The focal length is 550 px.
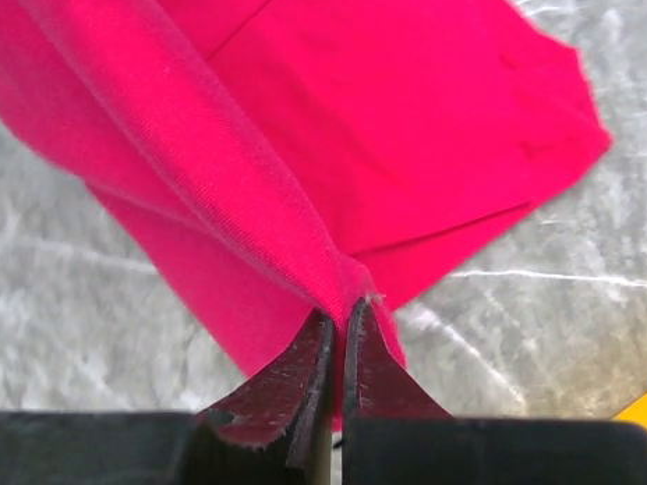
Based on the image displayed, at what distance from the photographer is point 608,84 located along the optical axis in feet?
1.029

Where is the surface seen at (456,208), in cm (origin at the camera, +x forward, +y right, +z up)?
(30.8, 7.6, 1.9)

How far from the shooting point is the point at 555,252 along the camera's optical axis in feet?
1.035

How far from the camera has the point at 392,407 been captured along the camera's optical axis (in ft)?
0.261

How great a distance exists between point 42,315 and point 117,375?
52 mm

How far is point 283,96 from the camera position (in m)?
0.295

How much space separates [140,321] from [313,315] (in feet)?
0.667

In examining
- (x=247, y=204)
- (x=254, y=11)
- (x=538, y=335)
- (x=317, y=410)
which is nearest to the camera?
(x=317, y=410)

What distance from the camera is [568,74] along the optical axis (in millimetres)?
310

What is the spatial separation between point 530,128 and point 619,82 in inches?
2.53

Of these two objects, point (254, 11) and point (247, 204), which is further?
point (254, 11)

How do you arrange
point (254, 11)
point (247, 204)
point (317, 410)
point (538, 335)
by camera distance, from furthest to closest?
point (538, 335)
point (254, 11)
point (247, 204)
point (317, 410)

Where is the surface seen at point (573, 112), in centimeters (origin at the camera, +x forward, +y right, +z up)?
(31.0, 14.6, 7.6)

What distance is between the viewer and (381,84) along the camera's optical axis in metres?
0.299

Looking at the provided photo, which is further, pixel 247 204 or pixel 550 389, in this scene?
pixel 550 389

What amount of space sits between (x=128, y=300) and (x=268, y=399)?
246mm

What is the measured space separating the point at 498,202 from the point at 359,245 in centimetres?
8.5

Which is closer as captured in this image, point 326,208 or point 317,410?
point 317,410

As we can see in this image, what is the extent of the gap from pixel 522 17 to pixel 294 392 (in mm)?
293

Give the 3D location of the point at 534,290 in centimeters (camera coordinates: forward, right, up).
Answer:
(31.6, 12.5, -2.8)

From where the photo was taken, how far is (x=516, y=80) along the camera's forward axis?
306 mm

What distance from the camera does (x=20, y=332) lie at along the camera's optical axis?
0.309 meters

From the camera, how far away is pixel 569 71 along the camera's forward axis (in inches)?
12.22
